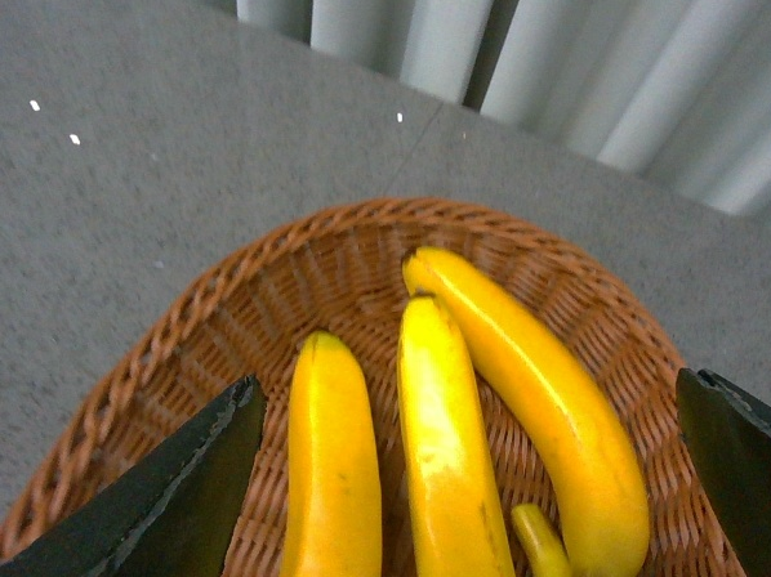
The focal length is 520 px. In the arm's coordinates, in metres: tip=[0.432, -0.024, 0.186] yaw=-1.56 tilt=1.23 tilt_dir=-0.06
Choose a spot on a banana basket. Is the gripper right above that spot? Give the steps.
Banana basket: at (168, 334)
Going straight down, the gripper lands at: (363, 541)
Error right in the picture ≈ -0.090 m
Error up in the picture ≈ 0.071 m
Picture right, in the arm's axes = (cos(yaw), sin(yaw)) = (cos(-1.56), sin(-1.56)) = (0.011, -1.000)
Picture up, in the arm's axes = (-sin(yaw), cos(yaw)) = (1.000, 0.011)
Move = error right × picture right + error up × picture up = -0.090 × (0.011, -1.000) + 0.071 × (1.000, 0.011) = (0.070, 0.091) m
Target = tip + move = (0.432, -0.024) + (0.070, 0.091) = (0.502, 0.067) m
Length of the move = √(0.070² + 0.091²) = 0.115 m
Lined up (within 0.02 m)? 0.115 ≥ 0.02, so no
